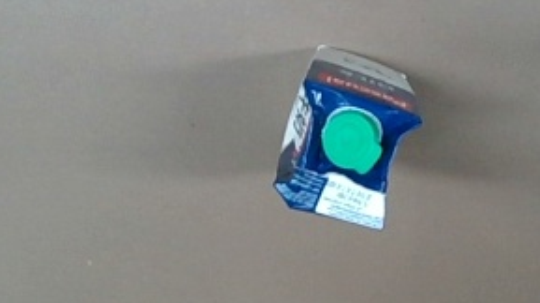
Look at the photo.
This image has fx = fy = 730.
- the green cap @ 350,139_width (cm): 3.2
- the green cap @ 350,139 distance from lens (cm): 40.2
